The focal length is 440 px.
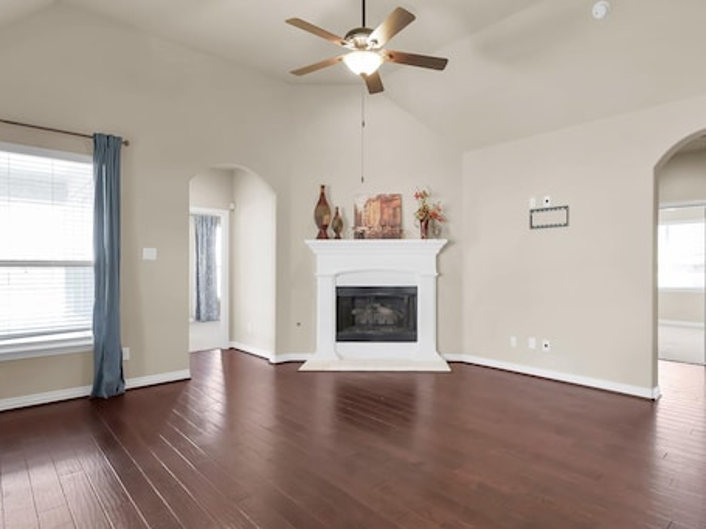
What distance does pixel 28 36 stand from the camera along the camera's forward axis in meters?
4.00

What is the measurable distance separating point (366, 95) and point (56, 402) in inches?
186

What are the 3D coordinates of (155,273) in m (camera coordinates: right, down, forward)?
(-2.01, 0.11, 4.66)

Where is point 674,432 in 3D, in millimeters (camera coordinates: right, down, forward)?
(2430, 1266, 3085)

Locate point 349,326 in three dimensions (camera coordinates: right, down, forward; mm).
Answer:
(-20, 825, 5743)

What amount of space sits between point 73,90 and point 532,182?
4.69 m

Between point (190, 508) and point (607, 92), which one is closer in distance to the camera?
point (190, 508)

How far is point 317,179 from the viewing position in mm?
5758

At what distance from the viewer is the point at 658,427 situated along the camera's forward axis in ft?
10.5

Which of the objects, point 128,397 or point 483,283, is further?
point 483,283

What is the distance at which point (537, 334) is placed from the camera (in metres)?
4.82

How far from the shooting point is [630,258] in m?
4.08

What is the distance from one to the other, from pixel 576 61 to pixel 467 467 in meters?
3.62

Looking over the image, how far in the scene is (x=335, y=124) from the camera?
5.77 m

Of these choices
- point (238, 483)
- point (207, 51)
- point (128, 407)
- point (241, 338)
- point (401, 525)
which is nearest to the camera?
point (401, 525)

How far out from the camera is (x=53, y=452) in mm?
3002

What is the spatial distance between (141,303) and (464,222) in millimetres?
3831

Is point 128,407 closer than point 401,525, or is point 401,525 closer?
point 401,525

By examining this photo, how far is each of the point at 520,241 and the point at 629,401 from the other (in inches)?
79.6

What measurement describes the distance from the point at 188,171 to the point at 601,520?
15.4 feet

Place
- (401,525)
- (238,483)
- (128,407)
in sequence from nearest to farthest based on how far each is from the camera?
(401,525) < (238,483) < (128,407)

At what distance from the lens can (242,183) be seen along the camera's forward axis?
6.67m

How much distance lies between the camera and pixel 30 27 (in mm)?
4002
